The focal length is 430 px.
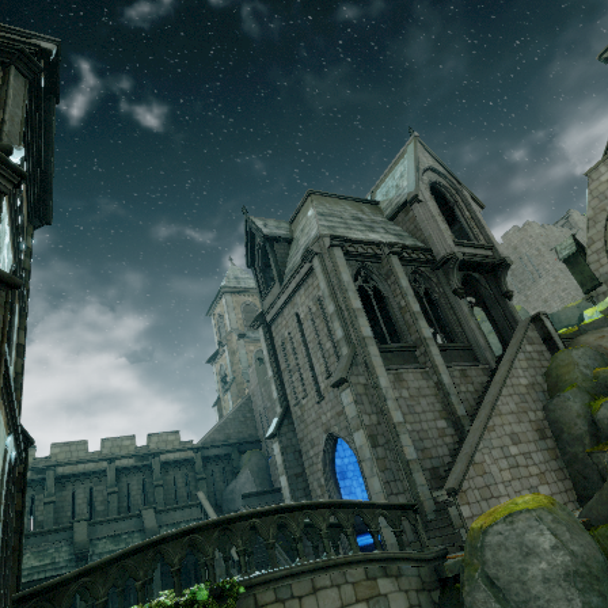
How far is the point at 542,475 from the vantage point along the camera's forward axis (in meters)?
14.5

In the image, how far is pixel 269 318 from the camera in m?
24.1

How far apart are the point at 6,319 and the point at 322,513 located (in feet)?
25.8

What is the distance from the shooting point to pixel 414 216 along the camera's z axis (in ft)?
79.5

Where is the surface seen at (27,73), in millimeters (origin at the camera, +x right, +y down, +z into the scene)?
(-6997, -5813, 10601)

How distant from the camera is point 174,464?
96.5 ft

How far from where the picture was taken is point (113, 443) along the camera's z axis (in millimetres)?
28204

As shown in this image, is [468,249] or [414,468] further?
[468,249]

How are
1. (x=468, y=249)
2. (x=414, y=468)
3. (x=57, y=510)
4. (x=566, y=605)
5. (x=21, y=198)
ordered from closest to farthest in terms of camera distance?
(x=566, y=605), (x=21, y=198), (x=414, y=468), (x=468, y=249), (x=57, y=510)

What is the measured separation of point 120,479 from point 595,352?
26895mm

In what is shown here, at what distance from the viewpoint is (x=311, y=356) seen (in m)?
20.4

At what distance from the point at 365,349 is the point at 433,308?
457 inches

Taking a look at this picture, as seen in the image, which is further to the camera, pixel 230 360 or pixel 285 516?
pixel 230 360

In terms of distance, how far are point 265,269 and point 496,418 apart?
15.6 metres

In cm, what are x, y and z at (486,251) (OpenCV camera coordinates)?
(972, -280, 2399)

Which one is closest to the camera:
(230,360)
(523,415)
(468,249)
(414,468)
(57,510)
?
(414,468)

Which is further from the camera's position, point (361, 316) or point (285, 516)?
point (361, 316)

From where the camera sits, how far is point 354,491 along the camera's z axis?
69.5ft

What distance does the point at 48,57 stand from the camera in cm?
1092

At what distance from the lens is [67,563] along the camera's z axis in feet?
67.6

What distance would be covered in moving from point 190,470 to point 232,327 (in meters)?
16.3

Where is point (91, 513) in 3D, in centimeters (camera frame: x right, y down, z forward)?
(-1438, 1415, 2839)

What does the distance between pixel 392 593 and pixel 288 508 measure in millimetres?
2930
